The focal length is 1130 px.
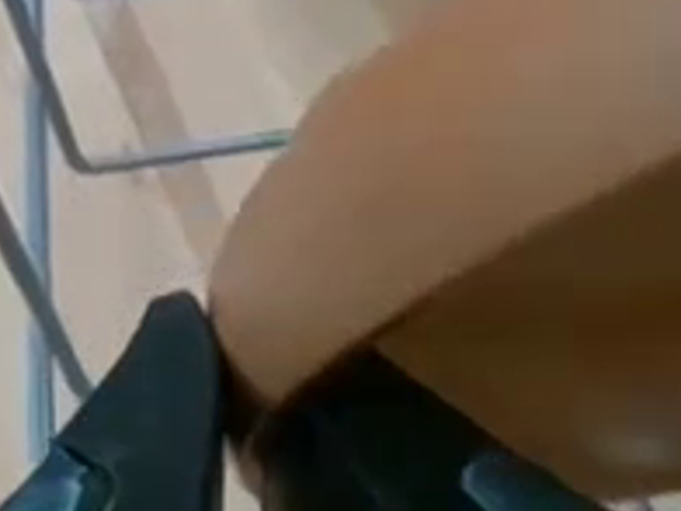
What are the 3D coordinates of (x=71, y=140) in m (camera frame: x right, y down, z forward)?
(-0.081, -0.034, 0.331)

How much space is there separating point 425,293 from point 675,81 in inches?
0.86

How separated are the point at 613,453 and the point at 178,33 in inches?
10.12

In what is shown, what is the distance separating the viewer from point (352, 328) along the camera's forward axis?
81 millimetres

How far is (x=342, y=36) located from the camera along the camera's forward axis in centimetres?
36.7

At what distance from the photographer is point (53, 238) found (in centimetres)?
32.5

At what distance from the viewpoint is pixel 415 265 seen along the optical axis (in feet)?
0.25

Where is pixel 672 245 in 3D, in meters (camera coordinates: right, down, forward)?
(0.035, -0.001, 0.131)

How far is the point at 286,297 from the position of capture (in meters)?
0.09

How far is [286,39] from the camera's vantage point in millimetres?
366

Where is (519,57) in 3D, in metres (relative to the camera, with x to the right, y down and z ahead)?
(0.010, -0.012, 0.070)

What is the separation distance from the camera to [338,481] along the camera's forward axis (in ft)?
0.26

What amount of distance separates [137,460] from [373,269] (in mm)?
21

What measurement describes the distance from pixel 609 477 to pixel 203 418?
0.08 metres

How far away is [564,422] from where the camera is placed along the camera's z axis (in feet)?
0.47

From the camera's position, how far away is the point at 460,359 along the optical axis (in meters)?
0.13
